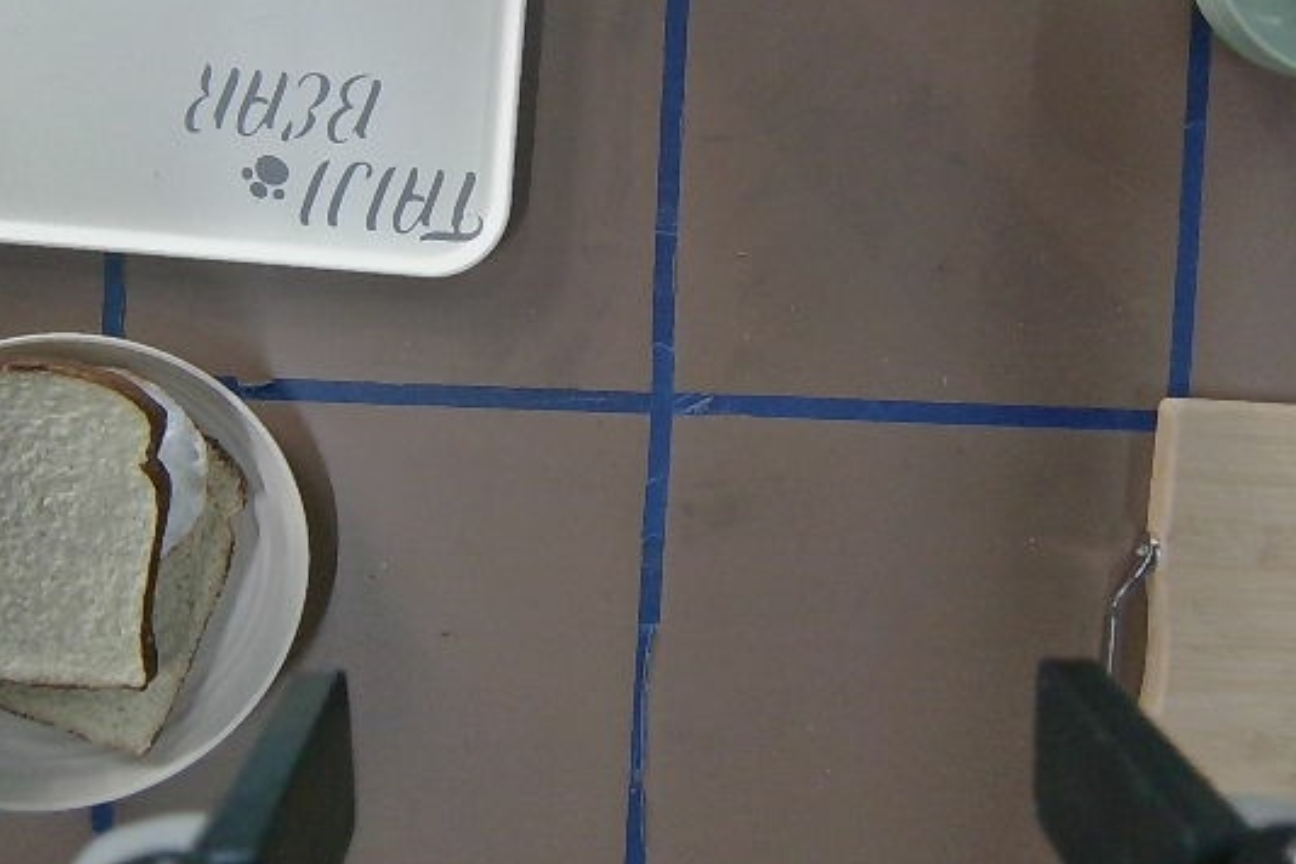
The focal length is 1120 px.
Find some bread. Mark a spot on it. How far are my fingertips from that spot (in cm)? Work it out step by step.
Where the fingertips would meet: pixel (687, 698), depth ≈ 16.0 cm
Bread: pixel (32, 489), depth ≈ 46.0 cm
Forward = object depth - fingertip depth = 46.0 - 16.0 = 30.0 cm
Right of the fingertips ≈ -24.9 cm
Down from the fingertips ≈ 2.7 cm
Straight-line distance = √(forward² + right² + down²) = √(30.0² + (-24.9)² + 2.7²) = 39.1 cm
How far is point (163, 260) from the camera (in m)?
0.497
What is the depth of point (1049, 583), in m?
0.515
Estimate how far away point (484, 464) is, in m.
0.505
